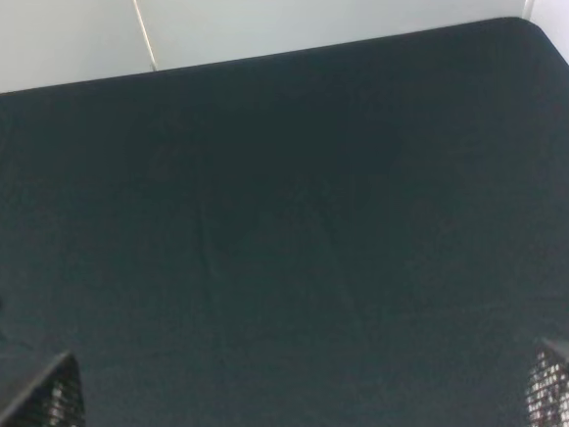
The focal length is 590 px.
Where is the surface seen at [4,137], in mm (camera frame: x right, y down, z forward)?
(-273, -74, 585)

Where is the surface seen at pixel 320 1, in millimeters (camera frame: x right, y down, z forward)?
(37, -219, 625)

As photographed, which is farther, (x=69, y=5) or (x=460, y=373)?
(x=69, y=5)

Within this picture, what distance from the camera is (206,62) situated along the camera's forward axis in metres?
0.66

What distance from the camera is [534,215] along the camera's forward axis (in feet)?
1.53

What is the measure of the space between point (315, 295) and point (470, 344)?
11.0cm

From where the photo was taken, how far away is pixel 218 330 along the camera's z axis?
0.42 m

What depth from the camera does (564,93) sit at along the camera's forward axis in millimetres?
565

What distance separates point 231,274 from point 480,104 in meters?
0.29

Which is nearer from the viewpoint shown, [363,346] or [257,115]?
[363,346]

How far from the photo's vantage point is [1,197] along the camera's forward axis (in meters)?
0.53

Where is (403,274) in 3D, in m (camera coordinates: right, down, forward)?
(0.087, 0.045, 0.439)

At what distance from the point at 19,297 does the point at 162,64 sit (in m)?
0.31

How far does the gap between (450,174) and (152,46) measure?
34.4 cm

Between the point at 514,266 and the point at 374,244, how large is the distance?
0.10 m

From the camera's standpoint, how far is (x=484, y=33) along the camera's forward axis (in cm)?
64.3

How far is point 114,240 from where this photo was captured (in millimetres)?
485

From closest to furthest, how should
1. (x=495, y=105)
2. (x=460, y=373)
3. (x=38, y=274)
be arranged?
(x=460, y=373) → (x=38, y=274) → (x=495, y=105)

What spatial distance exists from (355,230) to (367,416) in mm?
153

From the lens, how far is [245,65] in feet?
2.10

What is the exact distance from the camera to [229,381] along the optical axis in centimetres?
39.4

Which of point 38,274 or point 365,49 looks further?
point 365,49

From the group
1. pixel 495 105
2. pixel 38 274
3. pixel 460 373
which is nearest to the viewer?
pixel 460 373
